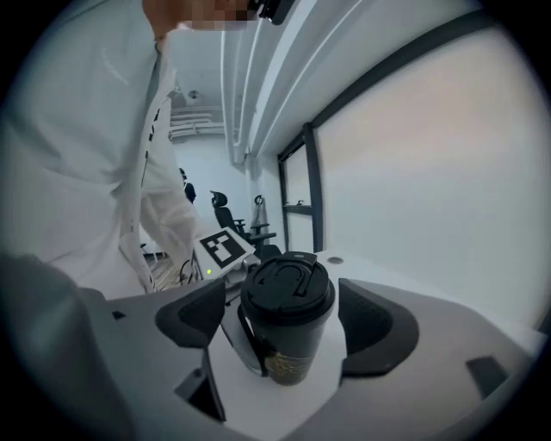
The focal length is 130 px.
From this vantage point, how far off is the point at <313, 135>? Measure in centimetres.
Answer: Its depth is about 123.2 centimetres.
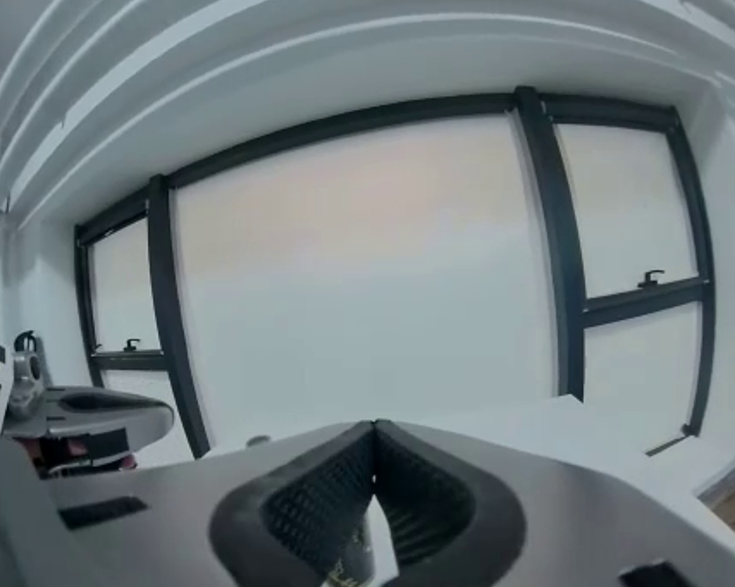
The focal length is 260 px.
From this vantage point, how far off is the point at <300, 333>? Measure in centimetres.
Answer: Its depth is about 105.7 centimetres.
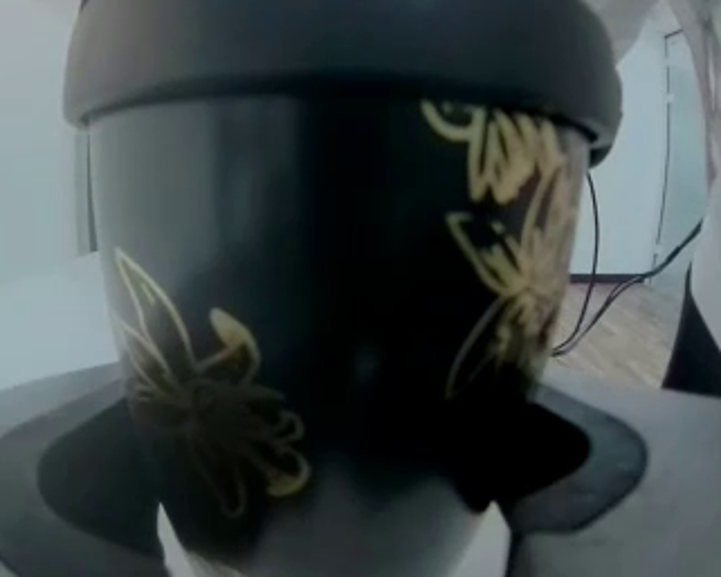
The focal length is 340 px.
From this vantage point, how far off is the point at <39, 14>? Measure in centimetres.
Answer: Its depth is about 40.5 centimetres.
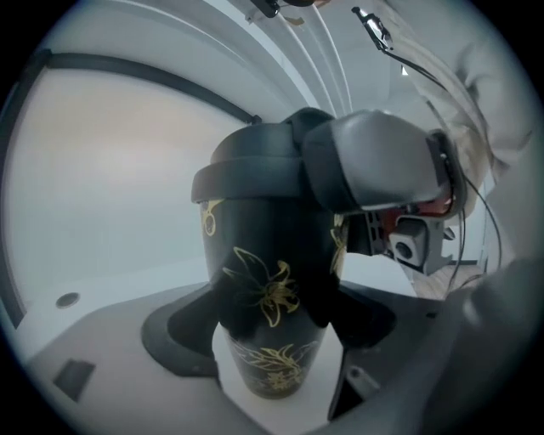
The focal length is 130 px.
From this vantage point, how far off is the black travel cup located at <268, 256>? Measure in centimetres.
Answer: Its depth is about 6.0 centimetres.
